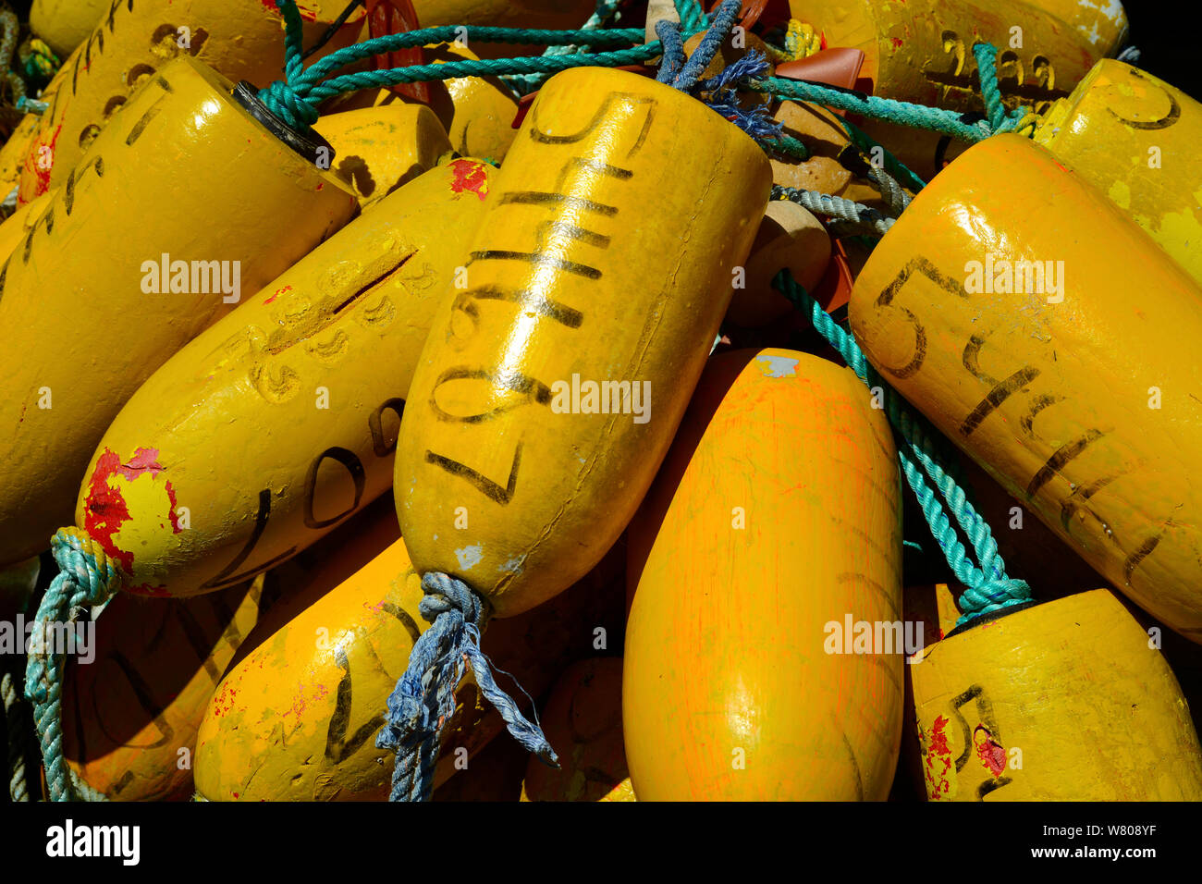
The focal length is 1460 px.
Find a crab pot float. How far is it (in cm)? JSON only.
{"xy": [572, 333], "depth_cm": 69.0}
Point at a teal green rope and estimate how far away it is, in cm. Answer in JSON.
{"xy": [920, 472], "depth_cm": 80.3}
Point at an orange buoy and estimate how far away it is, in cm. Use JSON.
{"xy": [748, 603], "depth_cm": 69.1}
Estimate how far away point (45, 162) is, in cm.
93.2
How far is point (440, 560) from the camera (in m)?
0.696
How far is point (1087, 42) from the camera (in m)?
0.935
